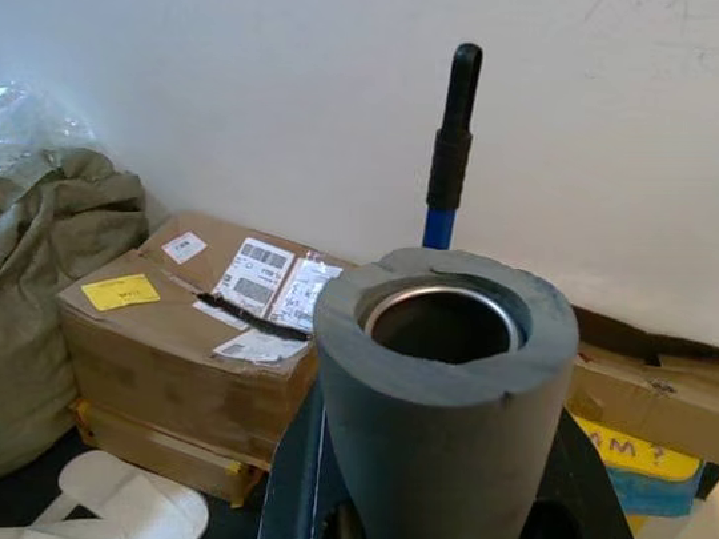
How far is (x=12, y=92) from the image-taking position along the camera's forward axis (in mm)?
966

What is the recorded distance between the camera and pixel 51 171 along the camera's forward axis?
2.705 feet

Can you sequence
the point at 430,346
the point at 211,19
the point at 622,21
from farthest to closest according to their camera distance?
the point at 211,19 → the point at 622,21 → the point at 430,346

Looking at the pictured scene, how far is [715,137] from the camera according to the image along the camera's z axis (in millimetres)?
649

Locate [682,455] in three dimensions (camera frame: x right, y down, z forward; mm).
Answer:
(424, 245, 700)

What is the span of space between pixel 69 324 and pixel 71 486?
28.9 cm

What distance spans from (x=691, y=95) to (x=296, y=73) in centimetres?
52.4

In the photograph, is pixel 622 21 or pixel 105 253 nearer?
pixel 622 21

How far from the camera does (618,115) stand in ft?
2.209

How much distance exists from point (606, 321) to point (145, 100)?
2.700ft

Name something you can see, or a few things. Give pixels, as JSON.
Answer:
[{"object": "grey foam-covered tube", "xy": [445, 413]}]

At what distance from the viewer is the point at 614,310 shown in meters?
0.811

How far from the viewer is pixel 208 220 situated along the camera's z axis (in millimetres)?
1000

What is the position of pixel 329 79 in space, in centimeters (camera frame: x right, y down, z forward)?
(-4.3, -27.7, 78.5)

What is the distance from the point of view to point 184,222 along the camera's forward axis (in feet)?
3.263

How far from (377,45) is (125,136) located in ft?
1.665

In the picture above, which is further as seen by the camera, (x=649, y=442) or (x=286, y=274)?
(x=286, y=274)

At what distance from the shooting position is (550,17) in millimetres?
646
